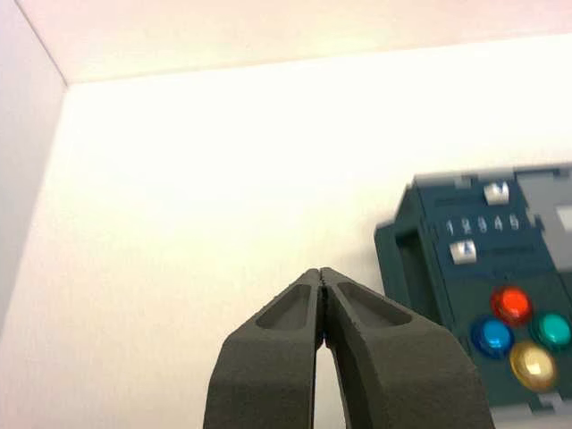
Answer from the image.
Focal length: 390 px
**Question:** Compute the depth of the spot at [213, 108] in camera coordinates.
**Answer:** 0.558 m.

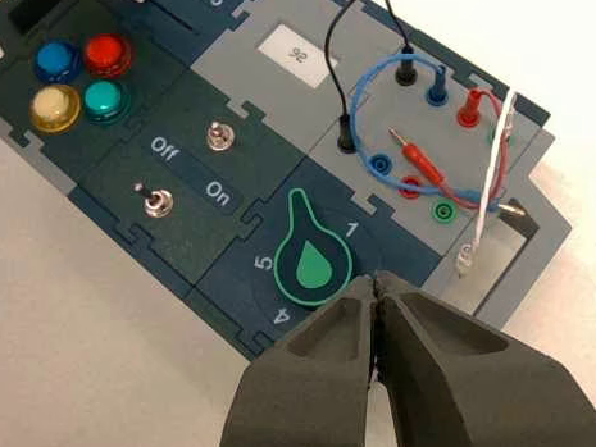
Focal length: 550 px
**Question:** Compute the depth of the spot at [324, 290] in camera coordinates.
**Answer:** 0.286 m.

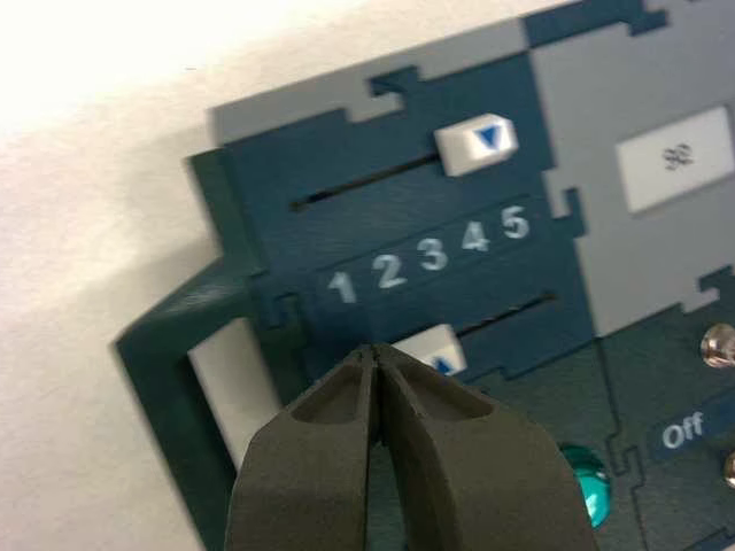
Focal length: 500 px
**Question:** Compute the depth of the spot at [689, 32] in camera coordinates.
**Answer:** 0.176 m.

